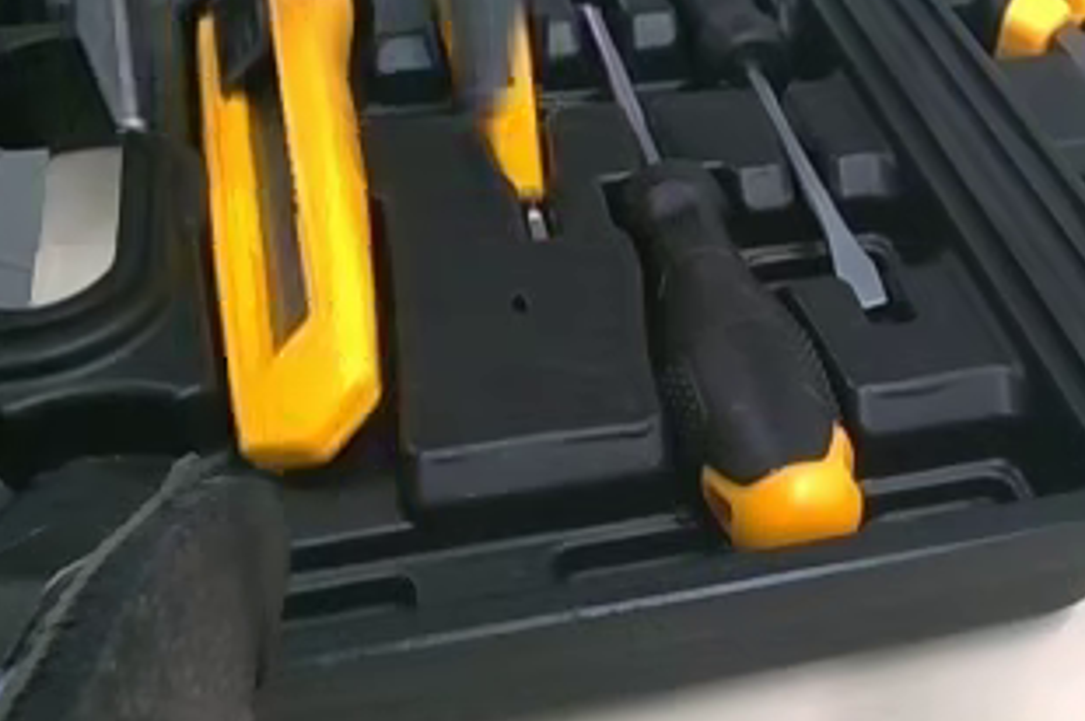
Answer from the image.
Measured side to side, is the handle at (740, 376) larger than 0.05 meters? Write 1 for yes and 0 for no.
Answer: 0
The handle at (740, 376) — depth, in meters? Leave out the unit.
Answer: 0.201
